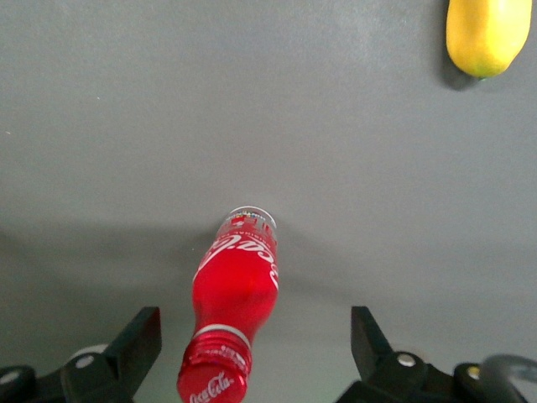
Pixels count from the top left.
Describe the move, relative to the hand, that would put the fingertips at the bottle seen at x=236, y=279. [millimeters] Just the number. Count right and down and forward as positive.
[-7, -17, -1]
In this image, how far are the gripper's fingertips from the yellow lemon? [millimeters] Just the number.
252
